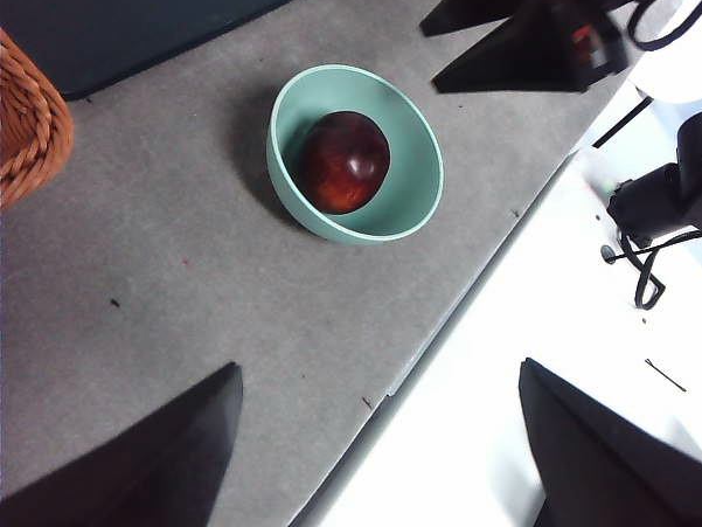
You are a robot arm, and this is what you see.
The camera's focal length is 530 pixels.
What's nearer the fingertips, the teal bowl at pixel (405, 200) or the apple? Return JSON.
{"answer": "apple"}
